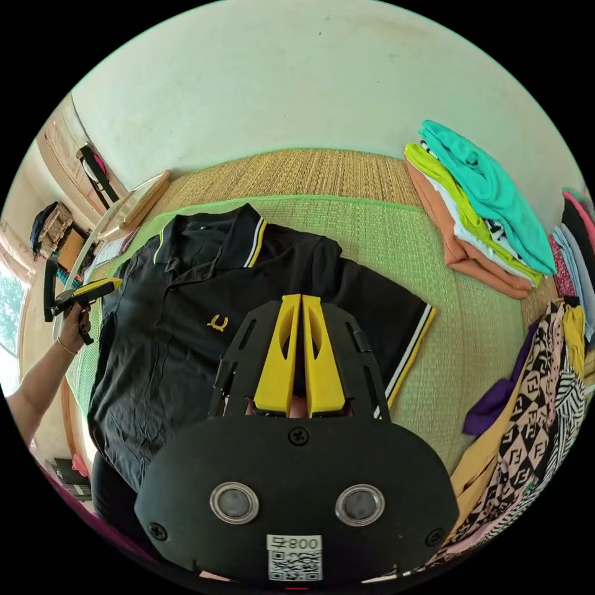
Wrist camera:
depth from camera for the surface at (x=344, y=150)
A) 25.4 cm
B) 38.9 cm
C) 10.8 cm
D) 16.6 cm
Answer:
B
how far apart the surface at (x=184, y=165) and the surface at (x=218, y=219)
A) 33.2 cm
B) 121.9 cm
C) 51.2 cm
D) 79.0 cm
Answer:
C
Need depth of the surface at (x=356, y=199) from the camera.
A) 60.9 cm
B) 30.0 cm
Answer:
B
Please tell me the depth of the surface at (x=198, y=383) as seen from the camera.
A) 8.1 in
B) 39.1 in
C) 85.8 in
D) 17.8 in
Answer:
A
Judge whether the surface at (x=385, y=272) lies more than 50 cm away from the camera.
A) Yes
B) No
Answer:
B
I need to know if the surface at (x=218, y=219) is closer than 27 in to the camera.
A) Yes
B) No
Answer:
A
